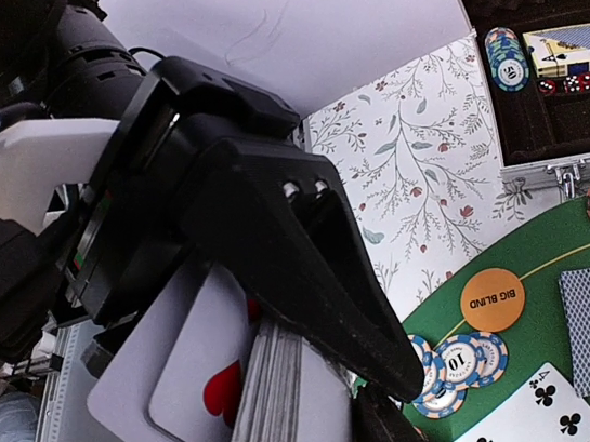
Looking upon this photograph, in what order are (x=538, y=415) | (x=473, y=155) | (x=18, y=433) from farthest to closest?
(x=18, y=433)
(x=473, y=155)
(x=538, y=415)

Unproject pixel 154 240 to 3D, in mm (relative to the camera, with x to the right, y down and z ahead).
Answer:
(-35, 5, 86)

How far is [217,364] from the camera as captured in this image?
74 mm

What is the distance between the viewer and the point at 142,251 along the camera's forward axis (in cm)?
8.7

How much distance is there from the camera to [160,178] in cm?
8.1

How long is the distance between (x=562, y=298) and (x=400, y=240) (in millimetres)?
151

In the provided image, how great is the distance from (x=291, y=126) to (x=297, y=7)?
0.42 metres

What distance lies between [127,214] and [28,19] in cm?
7.7

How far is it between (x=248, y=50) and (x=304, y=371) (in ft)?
1.69

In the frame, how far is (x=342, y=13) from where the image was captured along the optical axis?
1.475 ft

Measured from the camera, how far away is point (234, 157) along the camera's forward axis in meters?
0.08

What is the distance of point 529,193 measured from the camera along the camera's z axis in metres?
0.26

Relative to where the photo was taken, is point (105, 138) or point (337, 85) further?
point (337, 85)

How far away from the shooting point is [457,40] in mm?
417

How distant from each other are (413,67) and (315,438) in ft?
1.53

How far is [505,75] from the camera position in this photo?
12.12 inches

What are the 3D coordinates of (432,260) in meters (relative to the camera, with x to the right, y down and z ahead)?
(0.113, 0.033, 0.289)

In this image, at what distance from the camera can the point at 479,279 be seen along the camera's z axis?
250 mm

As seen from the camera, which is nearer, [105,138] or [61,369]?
[105,138]

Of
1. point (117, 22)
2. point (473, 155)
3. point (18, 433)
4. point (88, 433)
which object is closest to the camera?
point (473, 155)

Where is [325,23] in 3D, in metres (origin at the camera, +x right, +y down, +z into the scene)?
(0.044, -0.275, 0.462)

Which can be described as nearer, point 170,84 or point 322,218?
point 170,84

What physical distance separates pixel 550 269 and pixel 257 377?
0.787 feet
